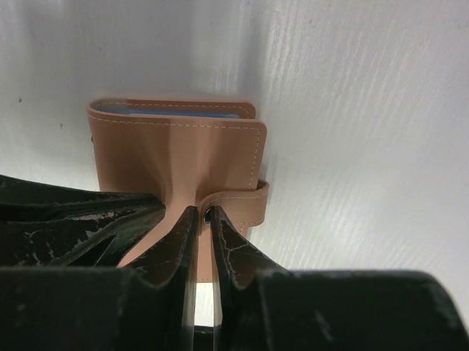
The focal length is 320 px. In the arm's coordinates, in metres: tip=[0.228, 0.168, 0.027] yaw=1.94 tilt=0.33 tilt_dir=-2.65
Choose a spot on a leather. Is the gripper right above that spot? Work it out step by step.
Leather: at (181, 157)
Spot straight below the gripper: (203, 204)
Error right in the picture ≈ -0.010 m
Error up in the picture ≈ 0.025 m
Picture right, in the arm's axes = (cos(yaw), sin(yaw)) = (cos(1.94), sin(1.94)) = (-0.361, 0.933)
Picture up, in the arm's axes = (-sin(yaw), cos(yaw)) = (-0.933, -0.361)
Move = error right × picture right + error up × picture up = -0.010 × (-0.361, 0.933) + 0.025 × (-0.933, -0.361) = (-0.020, -0.018) m
New position = tip + move = (0.228, 0.168) + (-0.020, -0.018) = (0.208, 0.150) m
Distance to move = √((-0.020)² + (-0.018)²) = 0.027 m
Lined up (within 0.02 m)? 0.027 ≥ 0.02, so no
